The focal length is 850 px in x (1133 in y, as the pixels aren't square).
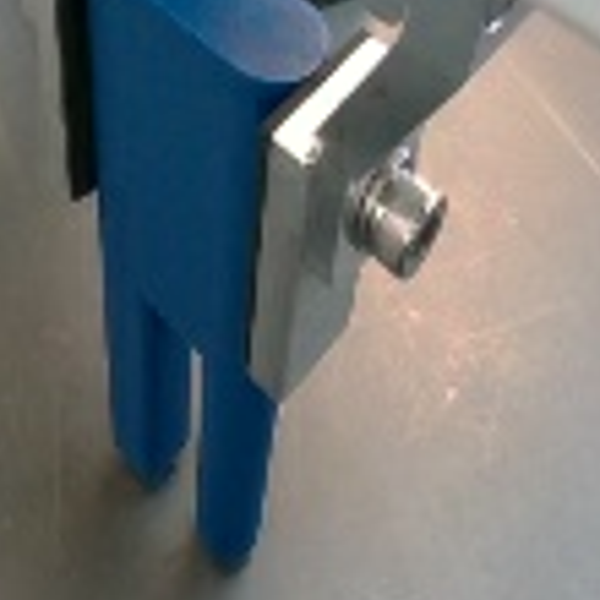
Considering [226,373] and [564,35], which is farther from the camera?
[564,35]

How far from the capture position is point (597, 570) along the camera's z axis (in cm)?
20.6

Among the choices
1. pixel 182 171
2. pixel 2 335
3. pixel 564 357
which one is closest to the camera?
pixel 182 171

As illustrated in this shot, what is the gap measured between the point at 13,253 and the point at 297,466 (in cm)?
9.1

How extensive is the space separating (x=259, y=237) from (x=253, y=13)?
2.4 cm

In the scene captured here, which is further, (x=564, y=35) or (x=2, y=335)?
(x=564, y=35)

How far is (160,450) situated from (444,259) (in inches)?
3.84

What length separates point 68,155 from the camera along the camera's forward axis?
0.14 m

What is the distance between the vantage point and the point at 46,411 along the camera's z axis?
0.677 feet

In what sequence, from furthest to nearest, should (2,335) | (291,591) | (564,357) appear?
(564,357)
(2,335)
(291,591)

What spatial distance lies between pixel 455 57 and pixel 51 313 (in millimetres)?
144

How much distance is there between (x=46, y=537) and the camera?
0.19 metres

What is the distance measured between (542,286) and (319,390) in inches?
2.73

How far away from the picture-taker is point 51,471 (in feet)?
0.65

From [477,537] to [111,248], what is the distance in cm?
10.3

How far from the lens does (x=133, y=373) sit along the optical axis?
0.577ft

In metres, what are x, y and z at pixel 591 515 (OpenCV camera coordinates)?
(0.068, 0.039, 0.214)

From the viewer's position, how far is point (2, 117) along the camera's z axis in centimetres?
25.6

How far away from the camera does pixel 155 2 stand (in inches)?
4.76

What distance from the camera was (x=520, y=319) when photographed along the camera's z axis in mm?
241

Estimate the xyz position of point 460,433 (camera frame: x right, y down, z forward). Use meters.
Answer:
(0.039, 0.025, 0.220)

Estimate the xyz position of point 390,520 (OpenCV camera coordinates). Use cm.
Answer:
(2.1, 3.9, 20.5)

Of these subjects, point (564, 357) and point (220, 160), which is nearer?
point (220, 160)
